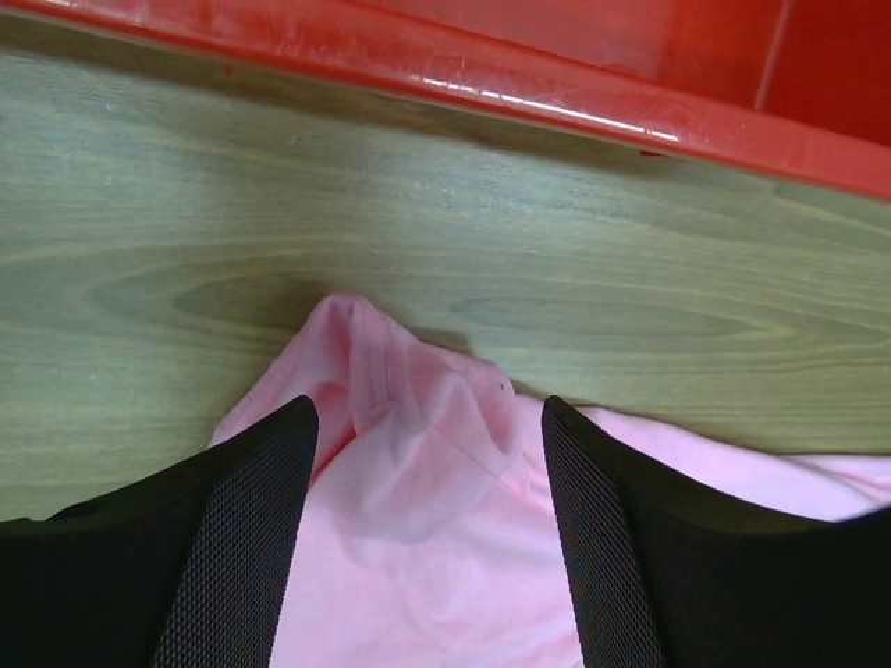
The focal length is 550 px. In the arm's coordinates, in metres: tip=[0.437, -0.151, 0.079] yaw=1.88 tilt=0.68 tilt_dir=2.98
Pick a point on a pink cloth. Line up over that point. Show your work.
Pink cloth: at (428, 564)
Where the gripper would land: (400, 378)
Gap right in the image ≈ 0.017 m
Gap up in the image ≈ -0.096 m
Image right, in the arm's axes = (cos(yaw), sin(yaw)) = (cos(1.88), sin(1.88)) = (-0.304, 0.953)
Image up, in the arm's axes = (-sin(yaw), cos(yaw)) = (-0.953, -0.304)
Move = gap right · image right + gap up · image up = 0.017 · (-0.304, 0.953) + (-0.096) · (-0.953, -0.304) = (0.086, 0.045) m
New position = tip + move = (0.437, -0.151) + (0.086, 0.045) = (0.523, -0.106) m
Distance to move = √(0.086² + 0.045²) = 0.097 m
Lined up before the move (within 0.02 m)? 0.097 ≥ 0.02, so no
